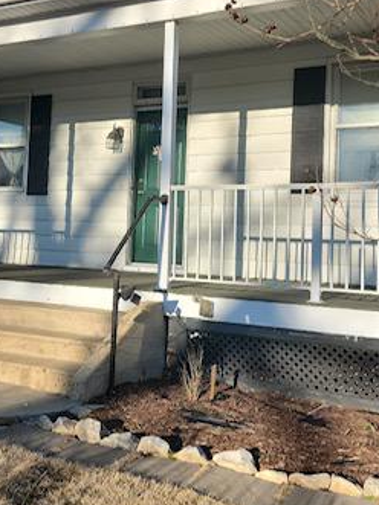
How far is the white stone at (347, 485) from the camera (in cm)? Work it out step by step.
Edge pixels: (329, 484), (363, 490)
Actual size ≈ 17.1 cm
Size in pixels = √((363 - 329)² + (490 - 484)²) = 35 px
Focal length ≈ 690 px
Distance = focal length · actual size / size in pixels = 690 · 17.1 / 35 = 337.1 cm
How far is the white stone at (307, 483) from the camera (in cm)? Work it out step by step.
Edge pixels: (288, 481), (330, 481)
Actual size ≈ 21.7 cm
Size in pixels = 330 - 288 = 42 px
Distance = focal length · actual size / size in pixels = 690 · 21.7 / 42 = 356.5 cm
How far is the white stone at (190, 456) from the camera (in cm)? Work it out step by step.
Edge pixels: (175, 453), (208, 460)
Actual size ≈ 19.1 cm
Size in pixels = √((208 - 175)² + (460 - 453)²) = 34 px
Distance = focal length · actual size / size in pixels = 690 · 19.1 / 34 = 387.6 cm
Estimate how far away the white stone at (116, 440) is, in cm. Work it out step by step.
Edge pixels: (102, 438), (137, 442)
Actual size ≈ 21.1 cm
Size in pixels = √((137 - 102)² + (442 - 438)²) = 35 px
Distance = focal length · actual size / size in pixels = 690 · 21.1 / 35 = 416.0 cm
